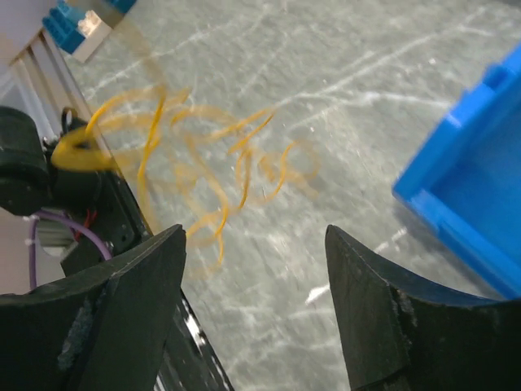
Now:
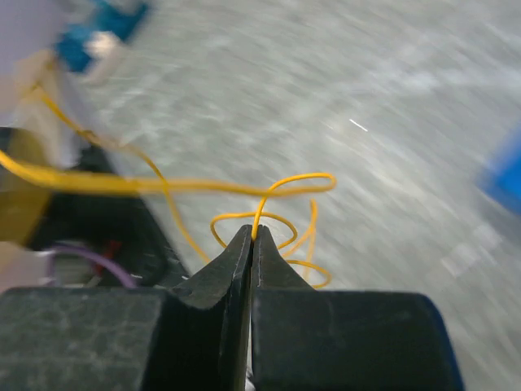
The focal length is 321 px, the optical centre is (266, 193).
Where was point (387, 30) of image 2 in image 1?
[346, 46]
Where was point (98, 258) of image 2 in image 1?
[75, 227]
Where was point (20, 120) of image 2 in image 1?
[3, 88]
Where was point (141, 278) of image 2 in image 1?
[113, 246]
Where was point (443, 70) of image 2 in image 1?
[386, 89]
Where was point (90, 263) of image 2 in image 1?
[70, 229]
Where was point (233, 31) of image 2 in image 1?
[212, 27]
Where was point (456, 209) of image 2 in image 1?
[380, 210]
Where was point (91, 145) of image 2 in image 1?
[72, 121]
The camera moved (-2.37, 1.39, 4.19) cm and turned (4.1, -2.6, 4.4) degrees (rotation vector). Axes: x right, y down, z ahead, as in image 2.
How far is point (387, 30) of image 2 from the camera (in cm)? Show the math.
Match in image 1: (346, 46)
Lens distortion: small
Corrected for the turn = (346, 46) rotated by (-4.1, 2.6, -4.4) degrees = (348, 65)
Parallax in x = 348 - 387 = -39 px
Pixels from centre = 348 - 266 = 82 px
Depth = (focal length * move right - pixels from centre * move ahead) / parallax = (321 * (-2.37) - 82 * 4.19) / (-39) = (-760.77 - 343.58) / (-39) = -1104.35 / (-39) = 28.3 cm
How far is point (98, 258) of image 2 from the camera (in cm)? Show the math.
Match in image 1: (75, 227)
Lens distortion: small
Corrected for the turn = (75, 227) rotated by (-4.1, 2.6, -4.4) degrees = (96, 263)
Parallax in y = 263 - 258 = 5 px, too small to triangulate
Depth by eye: about 30.6 cm
